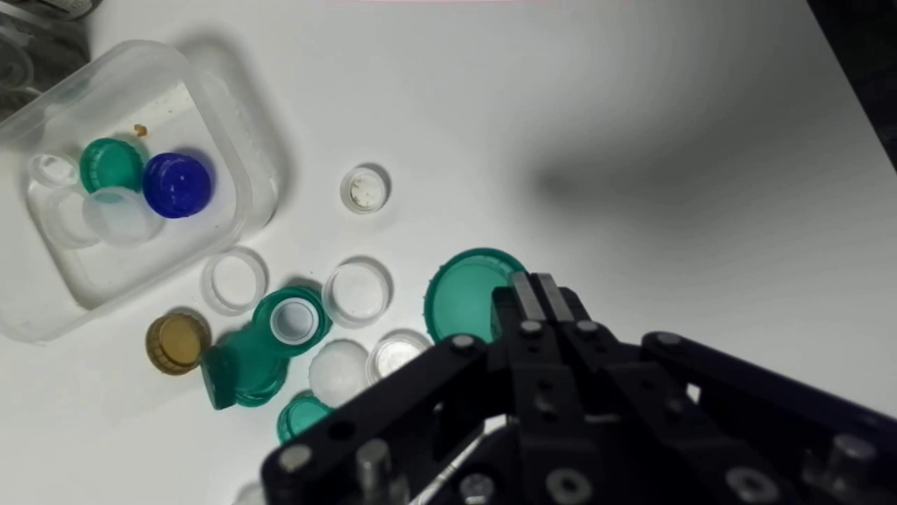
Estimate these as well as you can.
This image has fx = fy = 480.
> With respect to the dark blue cap at <176, 174>, does the brown cap at <179, 339> appear down or up in the frame?
A: down
B: up
A
> Does the green cap at <110, 163> measure narrower than 5 centimeters?
A: Yes
B: No
A
> If the robot picked up the green cap at <110, 163> and carried it over to the brown cap at <179, 339>, would it move up or down in the image?
A: up
B: down
B
> The dark blue cap at <176, 174> narrower than 1.8 centimeters?
A: Yes
B: No
B
> Which horizontal direction must the dark blue cap at <176, 174> itself travel to be centred in the picture?
A: right
B: left
A
> Right or left: which way would the green cap at <110, 163> need to move to be horizontally centred in the frame?
A: right
B: left
A
